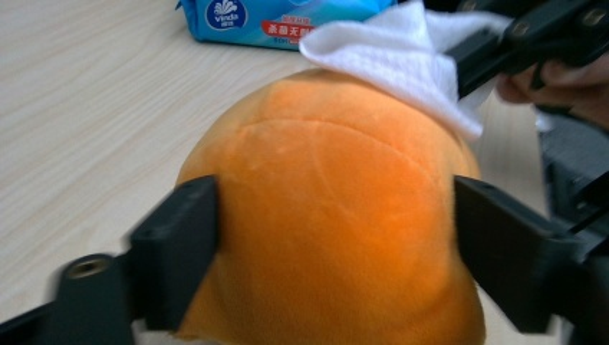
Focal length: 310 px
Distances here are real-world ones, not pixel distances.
How much is the distance from pixel (12, 190) to pixel (397, 197)?
About 21.2cm.

How much is the distance from the tissue at (402, 59) to the toy at (331, 216)?
About 6.7cm.

How much is the distance from pixel (155, 322) to pixel (516, 151)?
About 30.3cm.

How much is the distance from pixel (303, 314) to pixel (79, 304)?
About 4.6cm.

the depth at pixel (157, 121)?
About 22.6cm.

